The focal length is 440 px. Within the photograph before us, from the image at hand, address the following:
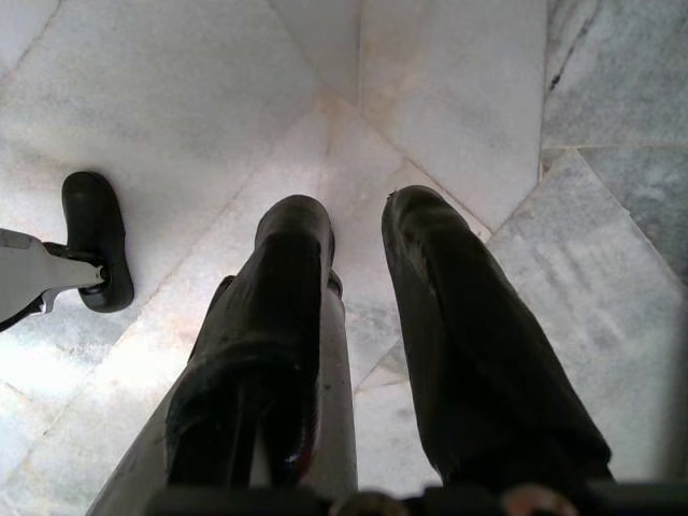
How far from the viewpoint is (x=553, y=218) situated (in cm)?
63.3

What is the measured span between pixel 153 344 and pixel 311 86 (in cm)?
43.9

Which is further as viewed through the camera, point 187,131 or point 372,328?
point 372,328

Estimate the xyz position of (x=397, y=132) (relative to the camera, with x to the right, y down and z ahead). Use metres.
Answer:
(0.075, -0.165, 0.599)

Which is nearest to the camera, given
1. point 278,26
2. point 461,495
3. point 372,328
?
point 461,495

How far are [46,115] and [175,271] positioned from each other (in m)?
0.272

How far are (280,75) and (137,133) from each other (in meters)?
0.212

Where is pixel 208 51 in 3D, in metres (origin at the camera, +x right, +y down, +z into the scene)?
(-0.181, -0.270, 0.580)

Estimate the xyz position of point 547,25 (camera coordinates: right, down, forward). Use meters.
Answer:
(0.281, -0.310, 0.588)

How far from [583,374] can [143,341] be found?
68.6 cm

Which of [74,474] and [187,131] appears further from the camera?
[74,474]

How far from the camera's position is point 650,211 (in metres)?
0.626

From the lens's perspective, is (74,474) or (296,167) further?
(74,474)

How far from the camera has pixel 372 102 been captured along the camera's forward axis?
1.942ft

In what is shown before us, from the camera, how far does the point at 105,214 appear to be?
0.585 m

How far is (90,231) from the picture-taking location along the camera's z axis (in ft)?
1.897

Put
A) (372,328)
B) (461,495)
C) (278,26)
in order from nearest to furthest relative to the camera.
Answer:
(461,495) < (278,26) < (372,328)

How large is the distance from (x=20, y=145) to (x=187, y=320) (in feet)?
1.089

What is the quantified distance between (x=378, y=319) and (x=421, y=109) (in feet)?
1.016

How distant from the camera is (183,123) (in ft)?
1.937

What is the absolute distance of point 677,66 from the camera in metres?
0.593

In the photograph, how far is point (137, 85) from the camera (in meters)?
0.584

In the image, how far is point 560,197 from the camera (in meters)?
0.626
